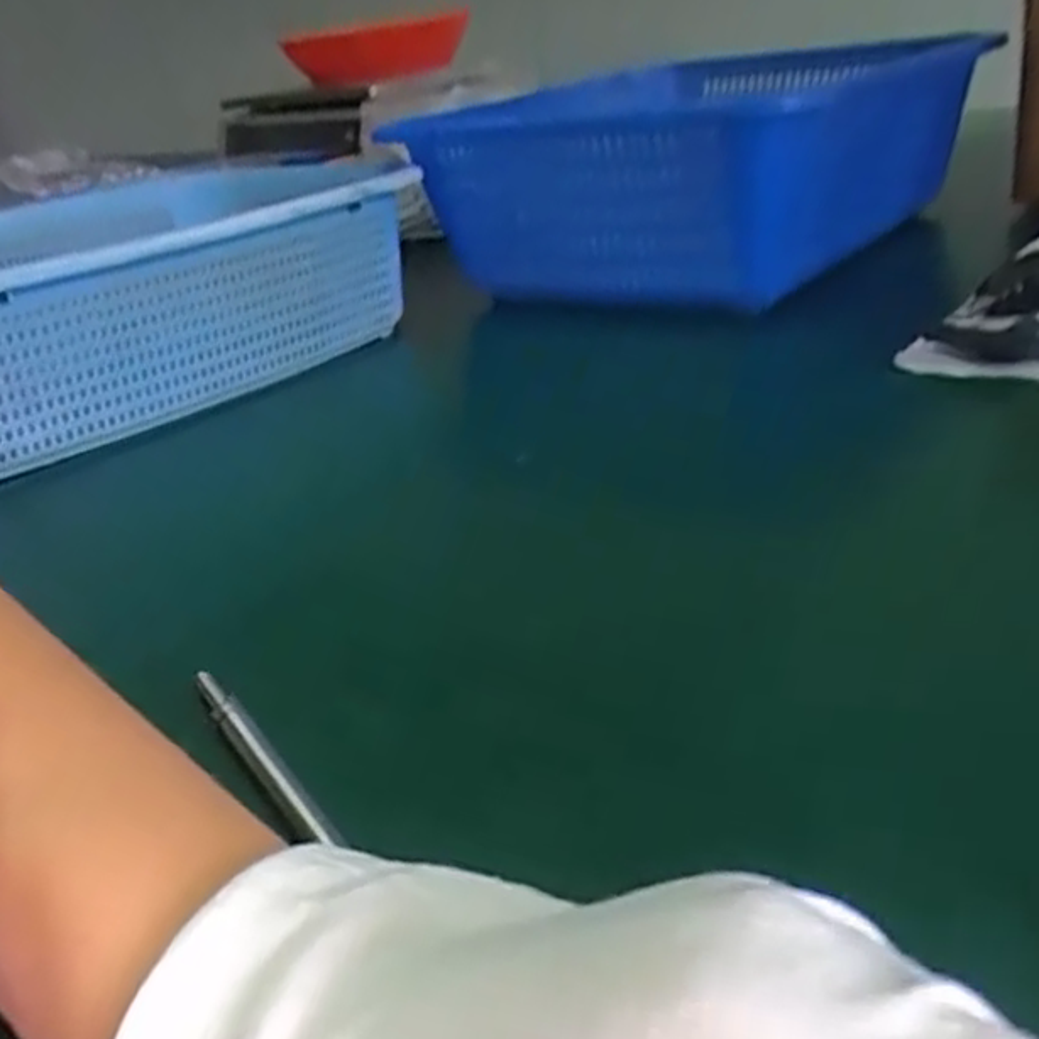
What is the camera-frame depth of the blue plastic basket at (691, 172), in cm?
68.4
